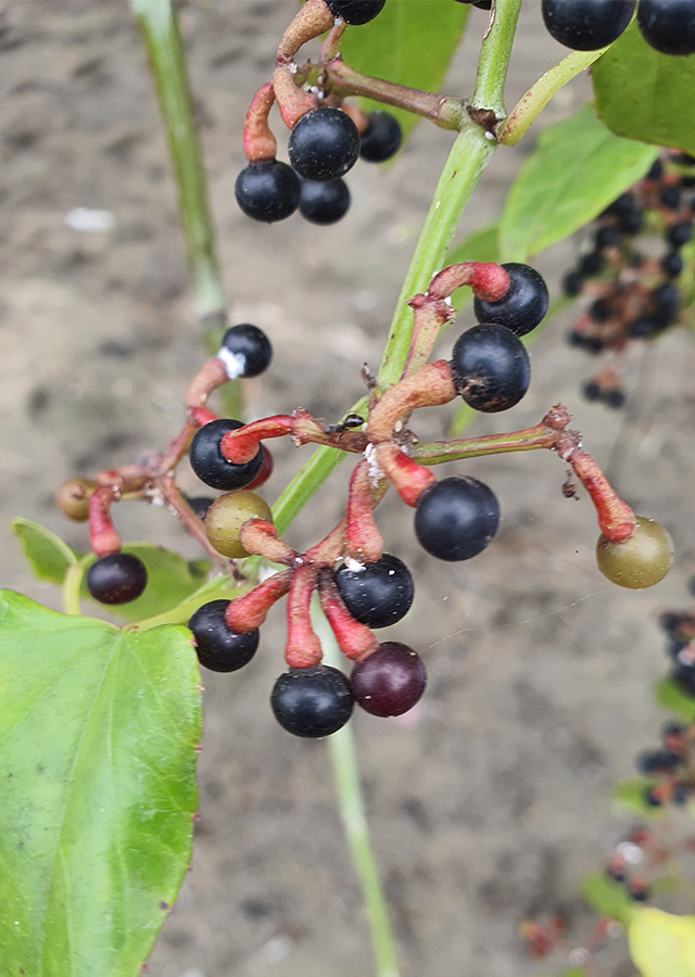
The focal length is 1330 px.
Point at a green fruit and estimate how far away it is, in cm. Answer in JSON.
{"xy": [636, 556], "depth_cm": 10.7}
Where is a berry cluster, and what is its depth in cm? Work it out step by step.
Location: (358, 543)
Endpoints: (109, 603), (559, 407)
Apparent size = √((559 - 109)² + (603 - 407)²) = 491 px
Actual size ≈ 3.8 cm
Depth = focal length × actual size / apparent size = 1330 × 3.8 / 491 = 10.3 cm
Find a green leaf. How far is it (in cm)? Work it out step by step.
Location: (568, 182)
Endpoints: (501, 246), (617, 137)
Apparent size = √((617 - 501)² + (246 - 137)²) = 159 px
Actual size ≈ 2.1 cm
Depth = focal length × actual size / apparent size = 1330 × 2.1 / 159 = 17.6 cm
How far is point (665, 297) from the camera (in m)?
0.219
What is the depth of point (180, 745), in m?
0.112
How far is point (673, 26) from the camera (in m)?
0.095
